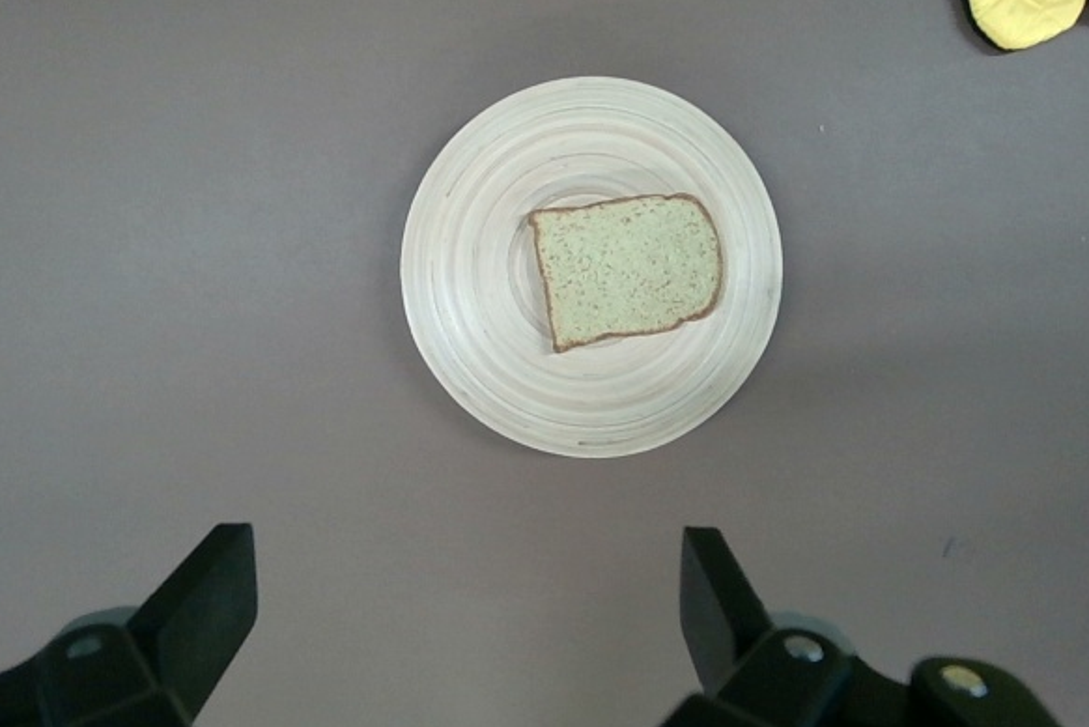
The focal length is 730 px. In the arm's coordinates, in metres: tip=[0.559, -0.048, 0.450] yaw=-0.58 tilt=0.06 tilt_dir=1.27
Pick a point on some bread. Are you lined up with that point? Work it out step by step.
Bread: pixel (630, 268)
Going straight down, the gripper lands at: (512, 357)
Offset right in the image ~ 0.096 m
Offset up in the image ~ 0.072 m
Image right, in the arm's axes = (cos(yaw), sin(yaw)) = (cos(-0.58), sin(-0.58)) = (0.836, -0.548)
Image up, in the arm's axes = (-sin(yaw), cos(yaw)) = (0.548, 0.836)
Move = offset right * image right + offset up * image up = 0.096 * (0.836, -0.548) + 0.072 * (0.548, 0.836) = (0.120, 0.008) m
Target = tip + move = (0.559, -0.048) + (0.120, 0.008) = (0.679, -0.040) m
Distance to move = sqrt(0.120**2 + 0.008**2) = 0.120 m
Lined up (within 0.02 m)? 0.120 >= 0.02, so no
